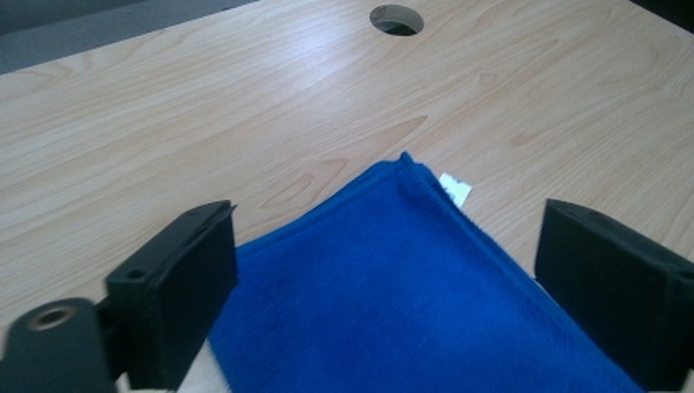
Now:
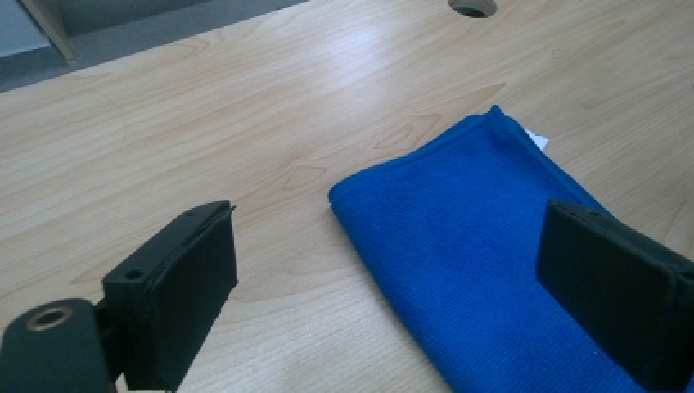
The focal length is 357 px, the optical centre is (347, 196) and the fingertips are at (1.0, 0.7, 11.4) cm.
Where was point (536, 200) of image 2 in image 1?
[451, 271]
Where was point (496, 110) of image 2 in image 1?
[406, 158]
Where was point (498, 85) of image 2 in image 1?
[419, 119]
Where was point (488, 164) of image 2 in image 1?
[397, 225]
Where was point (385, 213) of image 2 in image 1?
[254, 311]
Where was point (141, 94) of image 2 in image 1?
out of view
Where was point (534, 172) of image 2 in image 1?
[450, 234]
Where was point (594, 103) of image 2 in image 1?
[525, 139]
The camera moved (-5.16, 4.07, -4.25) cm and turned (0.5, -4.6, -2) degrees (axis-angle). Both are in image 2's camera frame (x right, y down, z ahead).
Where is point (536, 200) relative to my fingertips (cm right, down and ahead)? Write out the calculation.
Same point in image 1: (451, 271)
Lens distortion: small
Without the rotation = (451, 271) rotated by (-0.5, 4.6, 2) degrees = (480, 281)
Disparity in y = 281 − 200 = 81 px
Pixels from centre = 281 − 196 = 85 px
Depth = (focal length × move down − pixels from centre × move ahead) ÷ disparity = (357 × 4.07 − 85 × (-4.25)) ÷ 81 = (1452.99 − (-361.25)) ÷ 81 = 1814.24 ÷ 81 = 22.4 cm
Right of the camera = (x − centre x) × depth ÷ focal length = (536 − 347) × 22.4 ÷ 357 = 11.9 cm
Down from the camera = (y − centre y) × depth ÷ focal length = (200 − 196) × 22.4 ÷ 357 = 0.3 cm
Offset = (right, down, depth) − fingertips = (11.9, 0.3, 22.4) − (1.0, 0.7, 11.4) = (10.9, -0.4, 11.0) cm
Would the fingertips close on that exact spot? no
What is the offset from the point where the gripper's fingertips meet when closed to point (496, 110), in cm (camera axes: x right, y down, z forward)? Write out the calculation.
Same point in image 1: (406, 158)
Lens distortion: small
Without the rotation = (406, 158) rotated by (-0.5, 4.6, 2) degrees = (437, 163)
Disparity in x = 437 − 496 = -59 px
Pixels from centre = 437 − 347 = 90 px
Depth = (focal length × move right − pixels from centre × move ahead) ÷ disparity = (357 × (-5.16) − 90 × (-4.25)) ÷ (-59) = (-1842.12 − (-382.5)) ÷ (-59) = -1459.62 ÷ (-59) = 24.7 cm
Right of the camera = (x − centre x) × depth ÷ focal length = (496 − 347) × 24.7 ÷ 357 = 10.3 cm
Down from the camera = (y − centre y) × depth ÷ focal length = (110 − 196) × 24.7 ÷ 357 = -6.0 cm
Offset = (right, down, depth) − fingertips = (10.3, -6.0, 24.7) − (1.0, 0.7, 11.4) = (9.3, -6.7, 13.3) cm
Would the fingertips close on that exact spot? no
